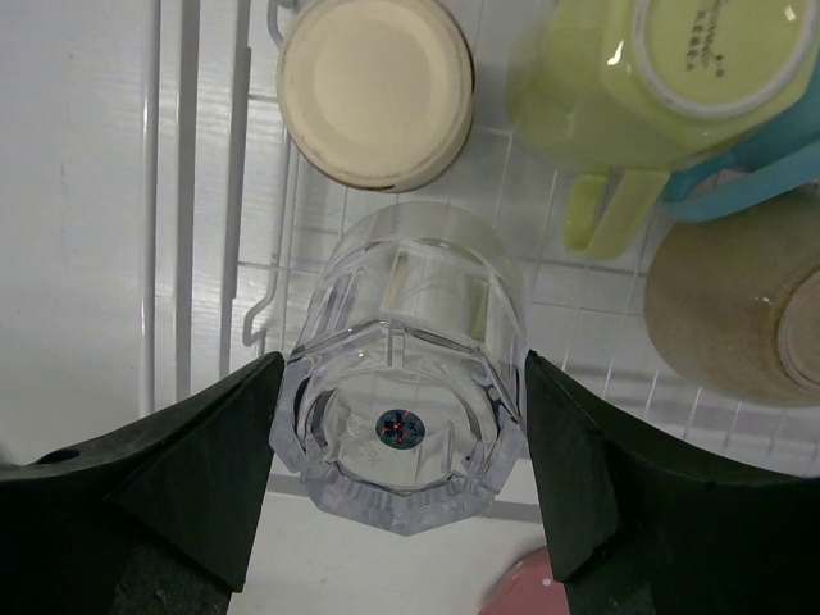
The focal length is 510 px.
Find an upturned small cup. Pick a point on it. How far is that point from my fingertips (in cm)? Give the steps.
Where the fingertips would meet: pixel (402, 367), depth ≈ 14.9 cm
Upturned small cup: pixel (374, 90), depth ≈ 16.0 cm
Forward = object depth − fingertip depth = 16.0 − 14.9 = 1.1 cm
Right of the fingertips ≈ -0.9 cm
Down from the fingertips ≈ -8.7 cm
Total distance = √(forward² + right² + down²) = √(1.1² + (-0.9)² + (-8.7)²) = 8.8 cm
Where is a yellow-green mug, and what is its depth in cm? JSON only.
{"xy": [654, 77], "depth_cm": 13.4}
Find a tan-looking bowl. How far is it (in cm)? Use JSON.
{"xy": [730, 309], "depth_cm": 21.7}
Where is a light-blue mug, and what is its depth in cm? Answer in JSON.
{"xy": [756, 180], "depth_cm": 18.7}
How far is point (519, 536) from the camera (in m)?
0.360
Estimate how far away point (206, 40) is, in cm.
27.3
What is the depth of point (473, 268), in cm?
15.8
